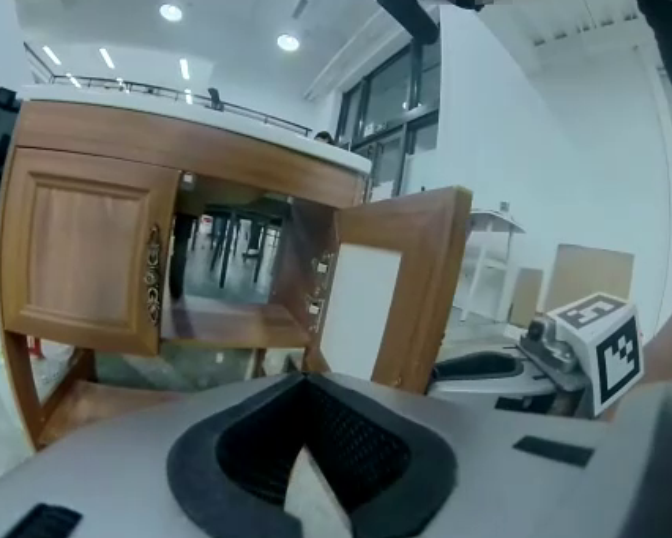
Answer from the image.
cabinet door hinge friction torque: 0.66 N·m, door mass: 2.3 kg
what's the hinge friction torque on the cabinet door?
The hinge friction torque is given as 0.66 N·m.

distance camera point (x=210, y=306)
About 48.0 cm.

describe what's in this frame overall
A wide-angle gripper view of a brown wooden cabinet with a light countertop, its right door open and its left door shut. Part of a grey and black gripper fills the bottom, and a white block with black-and-white square markers sits at the right. Behind are white walls, tall dark-framed windows and ceiling lights.

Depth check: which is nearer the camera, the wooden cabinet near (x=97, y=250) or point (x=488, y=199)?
The wooden cabinet near (x=97, y=250).

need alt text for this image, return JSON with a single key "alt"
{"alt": "Fisheye gripper view of a wooden cabinet with one door open in a bright white-walled room"}

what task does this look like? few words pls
Probably opening or closing a cabinet door

